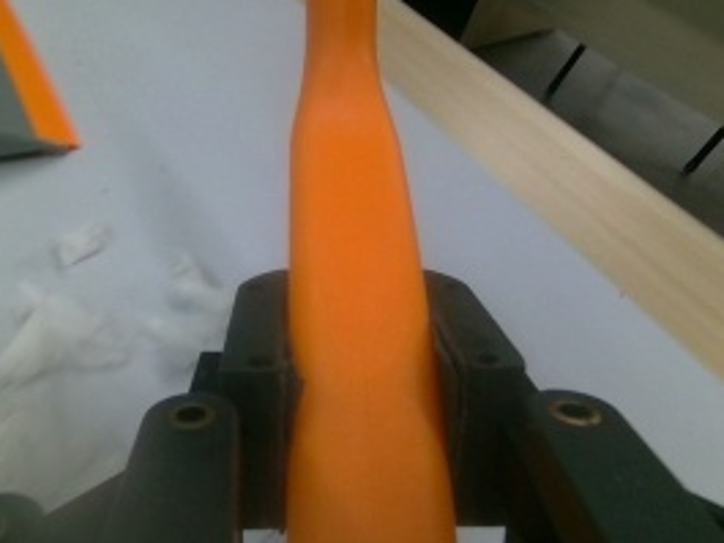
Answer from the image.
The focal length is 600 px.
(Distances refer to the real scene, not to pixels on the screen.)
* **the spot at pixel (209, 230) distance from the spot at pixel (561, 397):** 0.172 m
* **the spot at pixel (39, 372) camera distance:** 0.168 m
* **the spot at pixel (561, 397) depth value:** 0.074 m
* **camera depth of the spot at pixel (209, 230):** 0.222 m
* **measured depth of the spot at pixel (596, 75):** 1.837 m
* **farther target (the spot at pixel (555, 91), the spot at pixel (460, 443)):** The spot at pixel (555, 91)
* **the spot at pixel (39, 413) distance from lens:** 0.160 m
